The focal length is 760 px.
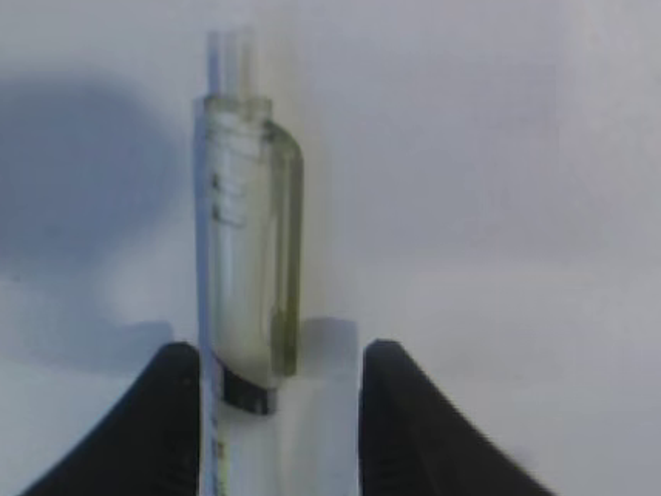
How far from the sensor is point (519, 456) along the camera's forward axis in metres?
0.141

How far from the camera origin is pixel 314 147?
0.398 feet

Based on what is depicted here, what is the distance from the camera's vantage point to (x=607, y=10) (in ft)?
0.386

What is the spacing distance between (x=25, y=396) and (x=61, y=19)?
2.57 inches

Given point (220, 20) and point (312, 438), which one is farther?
point (312, 438)

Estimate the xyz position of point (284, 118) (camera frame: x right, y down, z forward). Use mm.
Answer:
(-7, -21, 119)

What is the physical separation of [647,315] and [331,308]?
0.053 meters

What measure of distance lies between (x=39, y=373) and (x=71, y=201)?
0.104 ft

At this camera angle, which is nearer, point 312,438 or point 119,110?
point 119,110

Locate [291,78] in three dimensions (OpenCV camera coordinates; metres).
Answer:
(-0.006, -0.027, 0.117)

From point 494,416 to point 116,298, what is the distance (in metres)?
0.069

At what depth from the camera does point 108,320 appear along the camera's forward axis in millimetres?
128

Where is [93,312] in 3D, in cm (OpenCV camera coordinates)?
(-4.0, 1.1, 12.8)

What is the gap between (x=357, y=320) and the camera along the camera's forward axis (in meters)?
0.131

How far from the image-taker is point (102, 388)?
0.434 feet

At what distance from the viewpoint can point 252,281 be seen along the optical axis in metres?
0.120

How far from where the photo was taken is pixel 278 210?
0.119 meters

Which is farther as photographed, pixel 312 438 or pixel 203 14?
pixel 312 438

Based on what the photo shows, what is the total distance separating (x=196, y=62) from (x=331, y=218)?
0.033 m

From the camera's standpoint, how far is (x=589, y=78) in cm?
12.1

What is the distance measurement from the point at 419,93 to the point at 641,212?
0.136 feet
